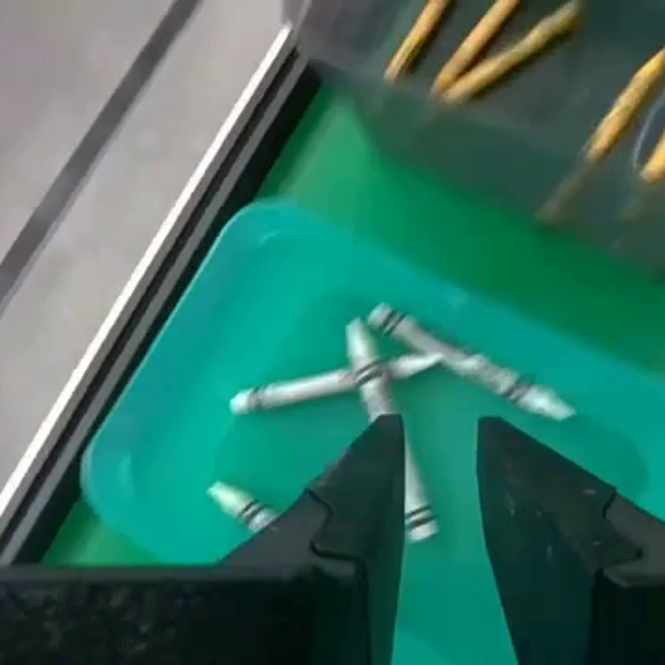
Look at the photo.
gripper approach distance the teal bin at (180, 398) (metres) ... 0.13
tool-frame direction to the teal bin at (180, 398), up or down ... down
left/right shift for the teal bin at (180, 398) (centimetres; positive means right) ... -10
